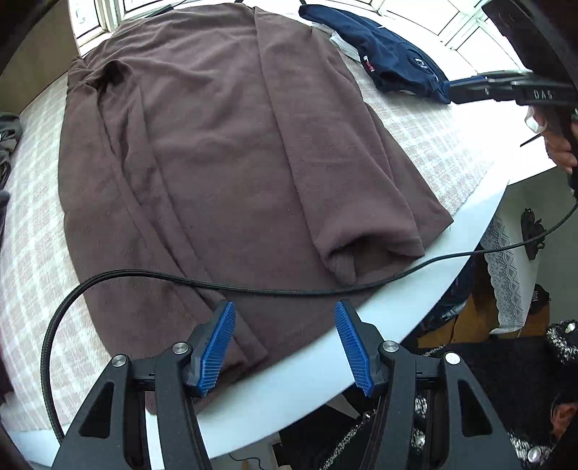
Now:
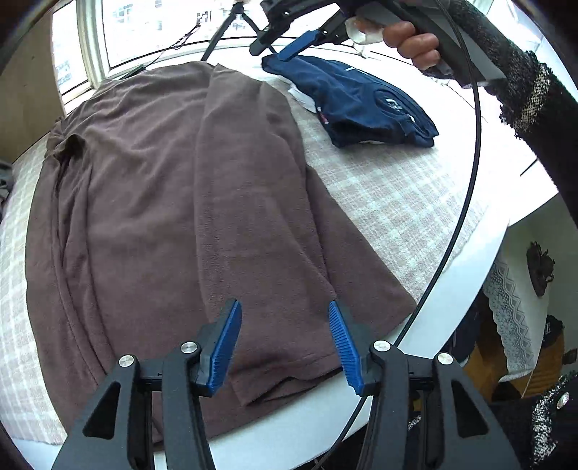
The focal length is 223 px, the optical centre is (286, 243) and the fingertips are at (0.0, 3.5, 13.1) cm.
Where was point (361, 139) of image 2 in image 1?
[401, 88]
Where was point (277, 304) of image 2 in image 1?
[367, 201]
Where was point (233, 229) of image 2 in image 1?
[322, 143]
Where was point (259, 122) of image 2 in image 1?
[320, 61]
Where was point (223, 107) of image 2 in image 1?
[280, 43]
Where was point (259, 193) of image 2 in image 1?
[336, 117]
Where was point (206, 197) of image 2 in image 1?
[288, 114]
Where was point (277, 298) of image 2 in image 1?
[366, 197]
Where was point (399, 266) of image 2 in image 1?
[435, 191]
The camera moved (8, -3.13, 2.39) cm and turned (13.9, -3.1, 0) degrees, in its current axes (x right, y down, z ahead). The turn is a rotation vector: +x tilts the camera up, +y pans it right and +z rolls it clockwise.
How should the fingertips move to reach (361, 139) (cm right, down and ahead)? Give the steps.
Same point in image 1: (401, 88)
Lens distortion: too large to triangulate
Estimated depth ≈ 24.1 cm
Right of the camera ≈ 9.2 cm
Down from the camera ≈ -12.8 cm
From the fingertips = (right, down, depth) - fingertips = (9.2, -12.8, 24.1) - (0.0, 3.5, 13.1) = (9.2, -16.3, 11.0) cm
Is that point where the fingertips would close? no
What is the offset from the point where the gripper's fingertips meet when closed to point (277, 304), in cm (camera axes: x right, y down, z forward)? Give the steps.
Same point in image 1: (367, 201)
Lens distortion: small
With the camera's turn undone = (367, 201) rotated by (-13.9, 3.1, 0) degrees = (380, 255)
Shift in x = 380 - 277 = 103 px
Pixels from centre = 380 - 286 = 94 px
Depth = (focal length × move right - pixels from centre × move ahead) / shift = (223 × 8 - 94 × 2.39) / 103 = (1784 - 224.66) / 103 = 1559.34 / 103 = 15.1 cm
Right of the camera ≈ -0.6 cm
Down from the camera ≈ 4.3 cm
From the fingertips = (right, down, depth) - fingertips = (-0.6, 4.3, 15.1) - (0.0, 3.5, 13.1) = (-0.6, 0.8, 2.0) cm
Is that point where the fingertips would close? no
